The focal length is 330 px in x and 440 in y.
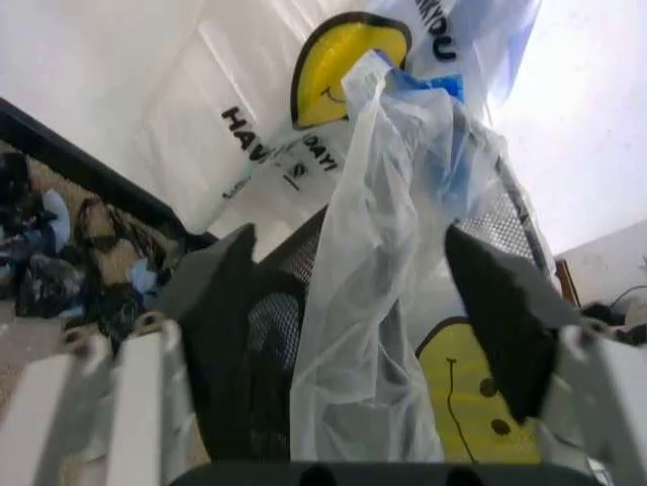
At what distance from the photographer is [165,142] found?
0.301 m

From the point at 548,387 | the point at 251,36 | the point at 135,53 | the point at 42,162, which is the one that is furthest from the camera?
the point at 42,162

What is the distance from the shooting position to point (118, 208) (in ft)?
1.565

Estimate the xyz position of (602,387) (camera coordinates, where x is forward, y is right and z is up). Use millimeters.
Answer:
(74, 63, -24)

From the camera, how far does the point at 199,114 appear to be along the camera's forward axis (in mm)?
287

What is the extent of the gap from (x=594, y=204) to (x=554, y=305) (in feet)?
1.800

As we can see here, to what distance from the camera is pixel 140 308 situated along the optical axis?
0.456 metres

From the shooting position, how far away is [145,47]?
0.326 m

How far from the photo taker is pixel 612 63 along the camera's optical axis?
349 mm

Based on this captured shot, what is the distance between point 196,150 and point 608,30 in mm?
410

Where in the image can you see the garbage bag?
[373, 263]

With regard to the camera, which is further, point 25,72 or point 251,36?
point 25,72

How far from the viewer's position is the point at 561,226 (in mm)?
551

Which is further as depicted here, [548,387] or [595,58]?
[595,58]

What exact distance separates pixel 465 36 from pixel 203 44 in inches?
9.45

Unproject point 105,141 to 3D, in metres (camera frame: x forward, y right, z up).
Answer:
(0.405, -0.273, 0.099)

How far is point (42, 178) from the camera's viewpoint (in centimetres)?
41.1

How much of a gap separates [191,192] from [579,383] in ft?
0.970
